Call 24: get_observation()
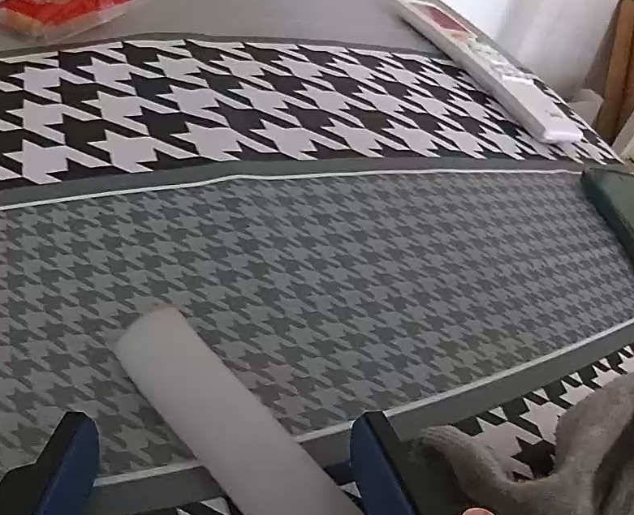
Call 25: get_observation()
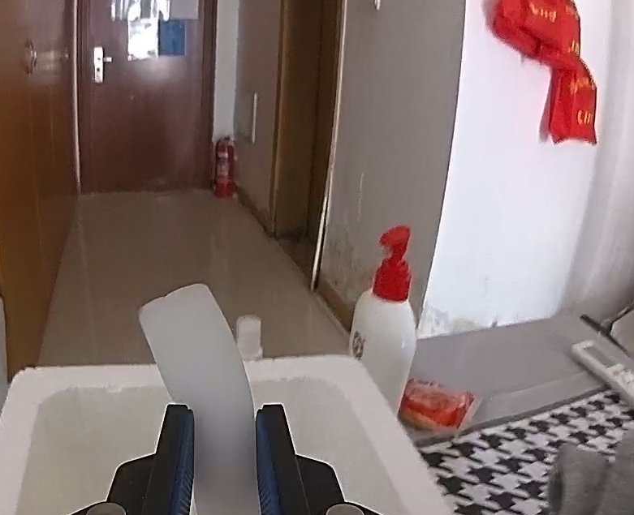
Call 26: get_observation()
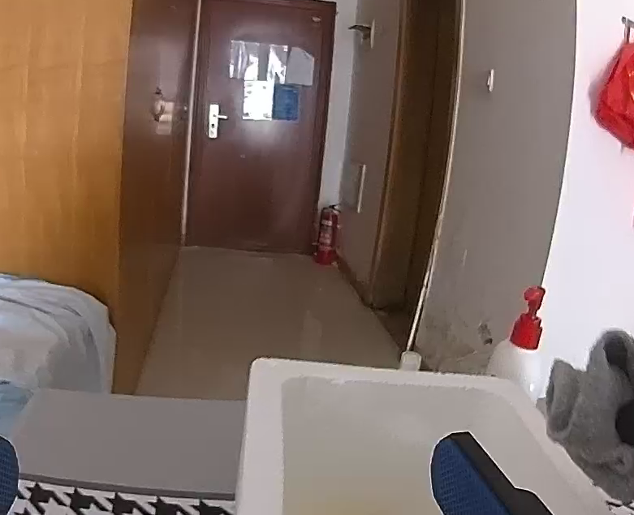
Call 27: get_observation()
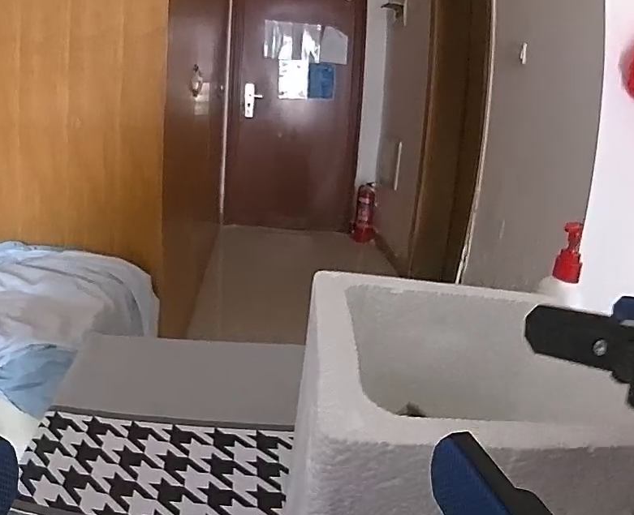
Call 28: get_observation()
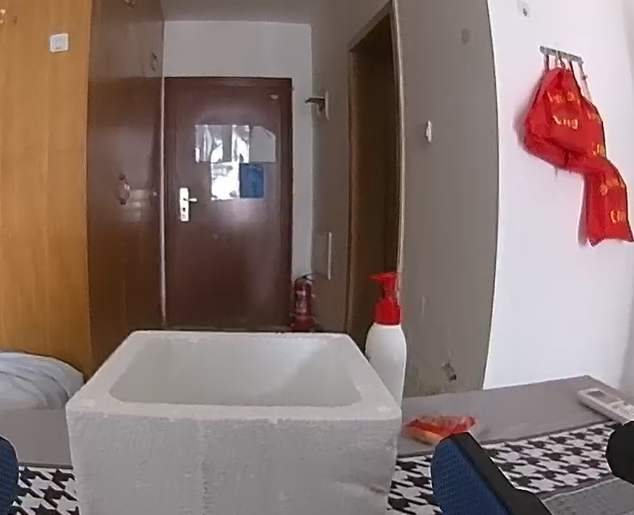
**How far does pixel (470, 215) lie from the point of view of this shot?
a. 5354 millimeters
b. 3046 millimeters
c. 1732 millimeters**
c

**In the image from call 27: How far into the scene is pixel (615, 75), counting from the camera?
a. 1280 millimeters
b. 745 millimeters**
a

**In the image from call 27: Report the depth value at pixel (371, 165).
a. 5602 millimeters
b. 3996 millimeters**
b

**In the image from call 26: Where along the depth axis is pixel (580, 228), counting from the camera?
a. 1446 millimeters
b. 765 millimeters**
a

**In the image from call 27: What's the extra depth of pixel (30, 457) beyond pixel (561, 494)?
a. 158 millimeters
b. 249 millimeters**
a

